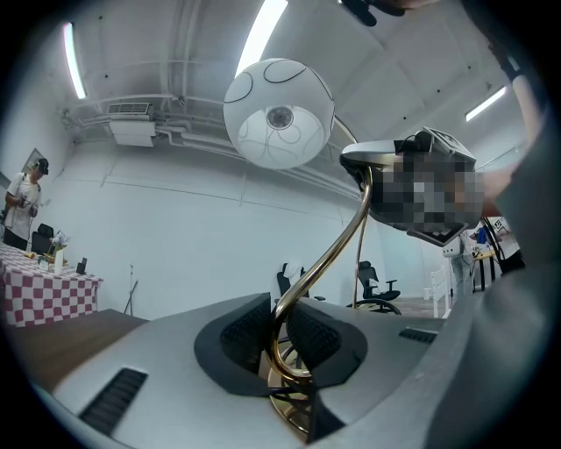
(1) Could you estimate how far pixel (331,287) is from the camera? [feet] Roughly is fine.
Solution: 8 feet
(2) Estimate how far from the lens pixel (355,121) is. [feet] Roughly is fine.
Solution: 7 feet
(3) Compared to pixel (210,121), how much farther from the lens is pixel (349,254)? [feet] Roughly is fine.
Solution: 4 feet
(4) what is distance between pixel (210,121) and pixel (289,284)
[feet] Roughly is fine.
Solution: 10 feet
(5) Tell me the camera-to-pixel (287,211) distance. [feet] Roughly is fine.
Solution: 8 feet
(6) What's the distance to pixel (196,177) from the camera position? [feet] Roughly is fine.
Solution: 6 feet
